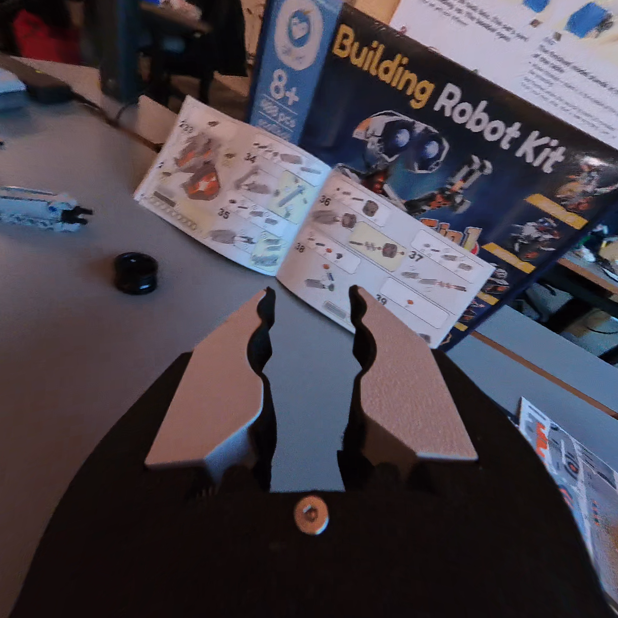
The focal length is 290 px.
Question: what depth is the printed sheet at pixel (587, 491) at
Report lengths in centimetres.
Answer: 26.7 cm

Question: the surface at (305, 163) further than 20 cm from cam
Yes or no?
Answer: yes

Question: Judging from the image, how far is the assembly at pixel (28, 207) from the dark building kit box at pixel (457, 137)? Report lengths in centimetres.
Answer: 34.7 cm

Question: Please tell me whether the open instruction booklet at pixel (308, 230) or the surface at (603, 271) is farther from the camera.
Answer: the surface at (603, 271)

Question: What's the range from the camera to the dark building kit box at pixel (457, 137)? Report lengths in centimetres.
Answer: 23.2 cm

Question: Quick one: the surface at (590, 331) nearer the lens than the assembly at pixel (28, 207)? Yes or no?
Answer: no

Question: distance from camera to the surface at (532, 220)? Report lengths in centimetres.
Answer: 23.7 cm

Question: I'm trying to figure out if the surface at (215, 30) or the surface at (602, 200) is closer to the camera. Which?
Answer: the surface at (602, 200)

